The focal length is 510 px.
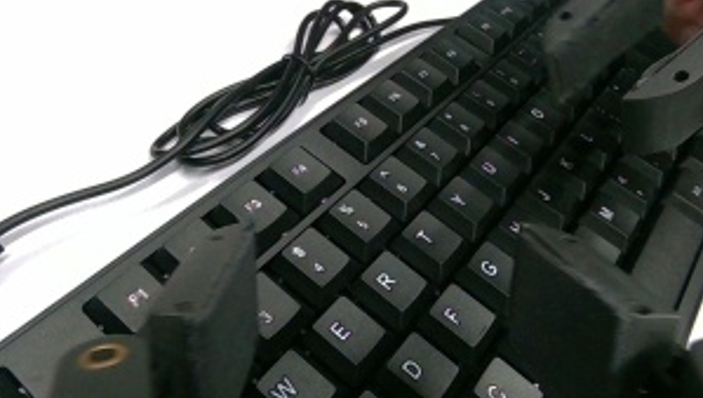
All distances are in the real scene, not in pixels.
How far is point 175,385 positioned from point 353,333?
60 mm

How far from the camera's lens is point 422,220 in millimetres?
146

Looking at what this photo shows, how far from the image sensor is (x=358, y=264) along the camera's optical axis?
13.7cm

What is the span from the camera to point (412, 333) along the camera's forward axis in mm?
125

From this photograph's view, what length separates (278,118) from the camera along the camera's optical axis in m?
0.181

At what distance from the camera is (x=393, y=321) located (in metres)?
0.127

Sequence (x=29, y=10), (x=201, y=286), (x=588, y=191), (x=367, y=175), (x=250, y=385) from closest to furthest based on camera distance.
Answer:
1. (x=201, y=286)
2. (x=250, y=385)
3. (x=367, y=175)
4. (x=588, y=191)
5. (x=29, y=10)

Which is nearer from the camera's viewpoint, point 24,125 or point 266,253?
point 266,253

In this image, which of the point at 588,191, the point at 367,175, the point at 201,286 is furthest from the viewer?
the point at 588,191

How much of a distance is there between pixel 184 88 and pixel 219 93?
1.7cm

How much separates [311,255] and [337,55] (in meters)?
0.104

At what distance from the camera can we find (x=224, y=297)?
0.241 feet

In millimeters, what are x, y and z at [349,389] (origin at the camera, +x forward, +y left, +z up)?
(117, 1, -44)

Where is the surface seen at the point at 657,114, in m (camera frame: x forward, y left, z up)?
(0.135, -0.079, 0.022)

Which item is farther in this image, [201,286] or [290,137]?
[290,137]

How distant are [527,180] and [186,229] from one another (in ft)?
0.361

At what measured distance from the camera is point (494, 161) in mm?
168

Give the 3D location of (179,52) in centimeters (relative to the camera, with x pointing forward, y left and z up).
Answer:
(20.6, 6.9, 5.8)

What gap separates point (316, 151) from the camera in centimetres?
15.9

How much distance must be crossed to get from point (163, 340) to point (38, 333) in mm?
63

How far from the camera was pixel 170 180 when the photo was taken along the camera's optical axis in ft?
0.541

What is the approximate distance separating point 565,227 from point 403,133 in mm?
60

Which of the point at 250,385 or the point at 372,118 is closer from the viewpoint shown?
the point at 250,385
